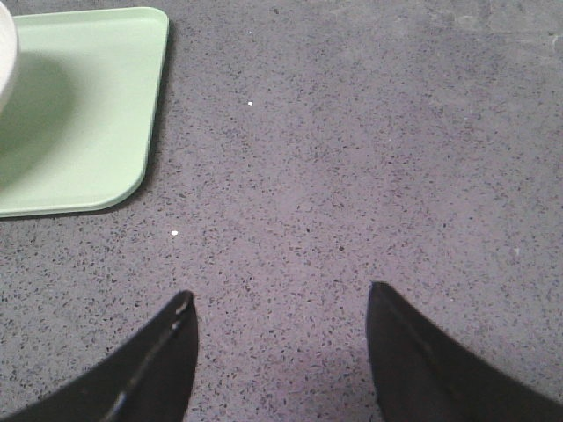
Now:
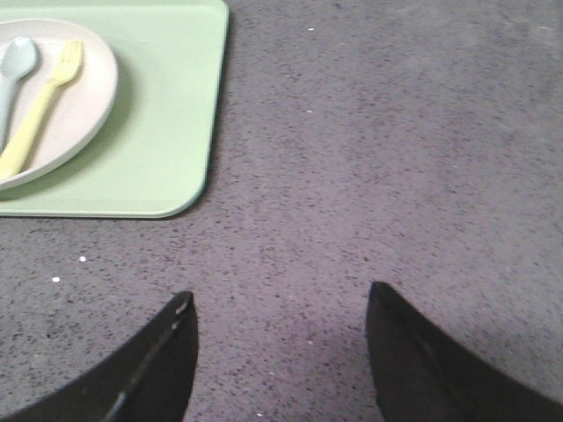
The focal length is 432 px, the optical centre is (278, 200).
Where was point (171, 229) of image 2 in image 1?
[112, 220]
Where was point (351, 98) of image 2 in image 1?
[289, 88]
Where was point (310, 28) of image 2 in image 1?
[249, 32]
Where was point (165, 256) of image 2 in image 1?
[105, 246]
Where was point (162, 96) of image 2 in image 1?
[103, 100]
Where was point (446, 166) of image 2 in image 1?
[382, 141]
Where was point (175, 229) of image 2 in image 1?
[115, 221]
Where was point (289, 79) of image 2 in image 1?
[230, 77]
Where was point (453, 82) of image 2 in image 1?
[385, 68]
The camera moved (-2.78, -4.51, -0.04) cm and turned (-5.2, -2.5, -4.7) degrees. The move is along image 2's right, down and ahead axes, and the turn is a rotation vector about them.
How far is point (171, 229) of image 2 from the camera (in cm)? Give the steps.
Match in image 1: (112, 220)
Lens distortion: small
Without the rotation = (112, 220) rotated by (5.2, 2.5, 4.7) degrees = (134, 168)
Parallax in y = 168 - 229 = -61 px
Pixels from centre = 168 - 200 = -32 px
Depth = (focal length * move down - pixels from centre * move ahead) / parallax = (432 * (-4.51) - (-32) * (-0.04)) / (-61) = (-1948.32 - 1.28) / (-61) = -1949.6 / (-61) = 32.0 cm
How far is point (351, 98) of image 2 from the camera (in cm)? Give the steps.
Match in image 1: (289, 88)
Lens distortion: small
Without the rotation = (289, 88) rotated by (5.2, 2.5, 4.7) degrees = (320, 47)
Parallax in y = 47 - 98 = -51 px
Pixels from centre = 47 - 200 = -153 px
Depth = (focal length * move down - pixels from centre * move ahead) / parallax = (432 * (-4.51) - (-153) * (-0.04)) / (-51) = (-1948.32 - 6.12) / (-51) = -1954.44 / (-51) = 38.3 cm
